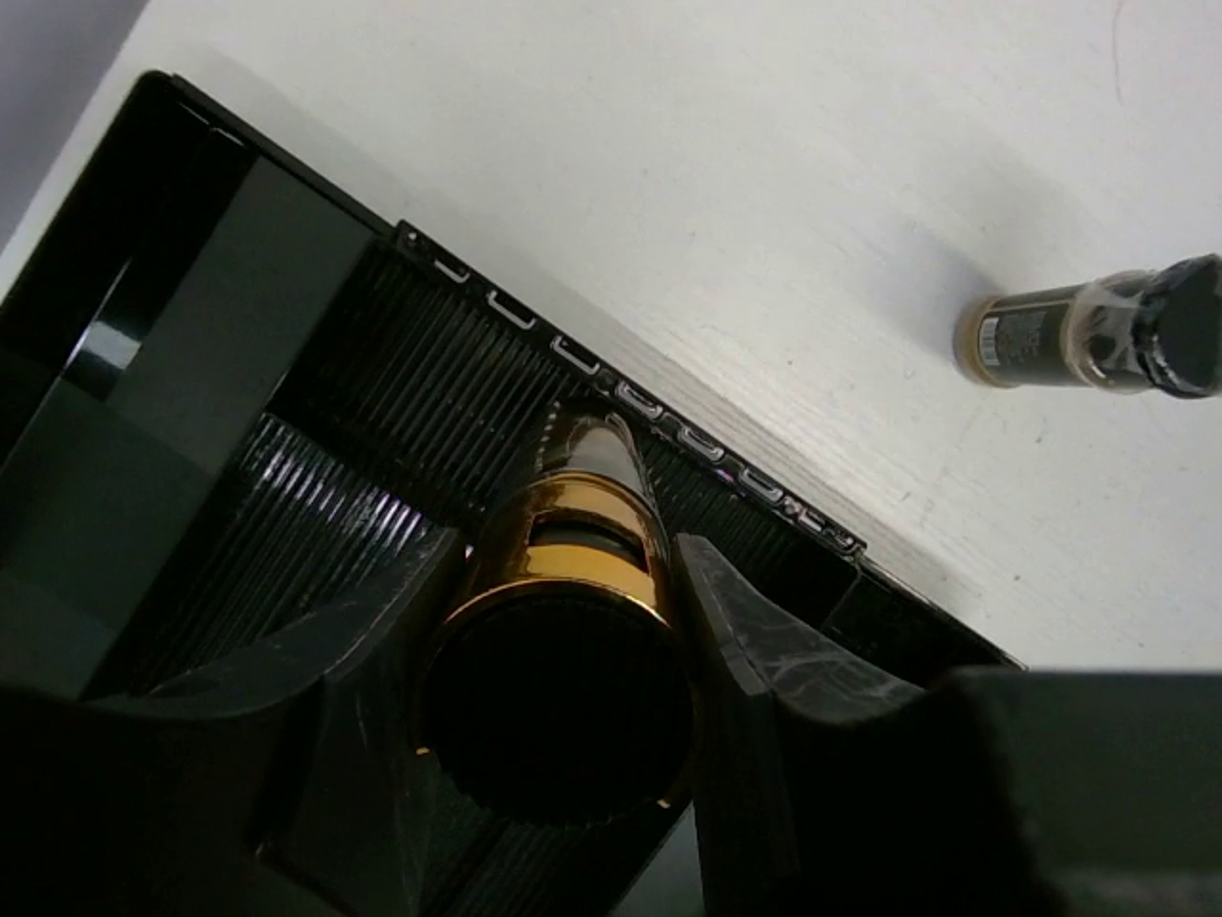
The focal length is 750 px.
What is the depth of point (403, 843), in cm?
10.3
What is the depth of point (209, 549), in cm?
30.4
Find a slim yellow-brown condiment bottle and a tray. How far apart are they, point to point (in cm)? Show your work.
Slim yellow-brown condiment bottle: at (568, 575), depth ≈ 10.4 cm
Tray: at (212, 365), depth ≈ 29.5 cm
Offset in the image plane ≈ 15.8 cm
Depth offset = 29.5 − 10.4 = 19.1 cm
Straight-line distance = √(offset in the image plane² + depth offset²) = √(15.8² + 19.1²) = 24.8 cm
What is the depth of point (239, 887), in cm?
6.4
